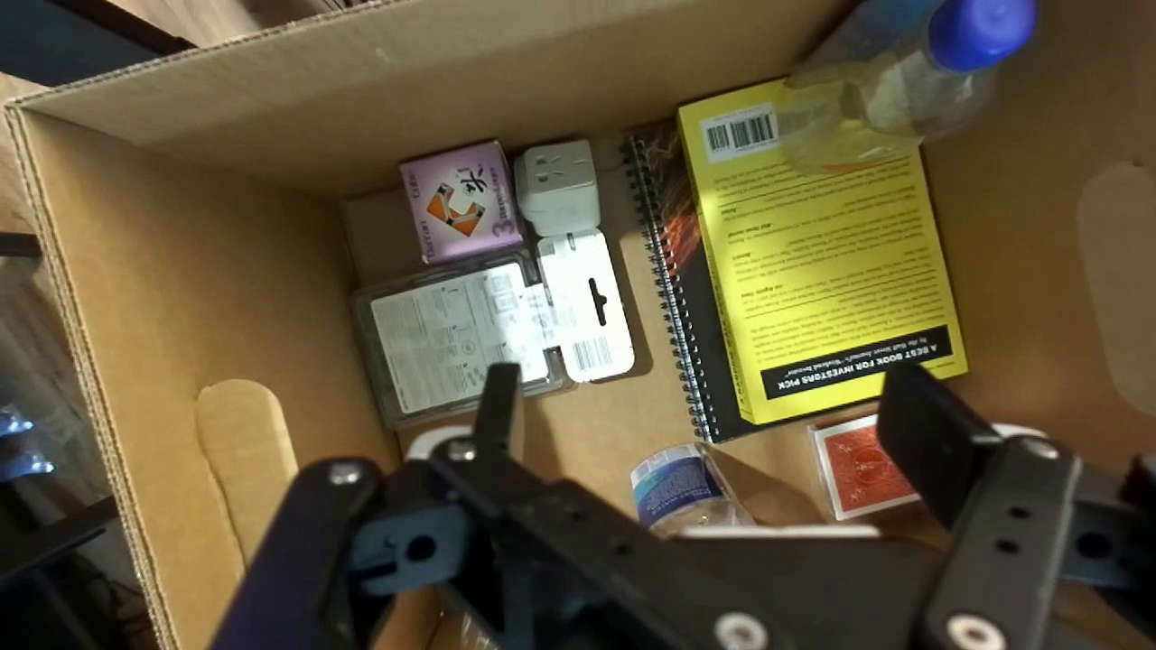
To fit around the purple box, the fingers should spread 62 mm.
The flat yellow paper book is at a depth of 414 mm.
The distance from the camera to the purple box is 392 mm.
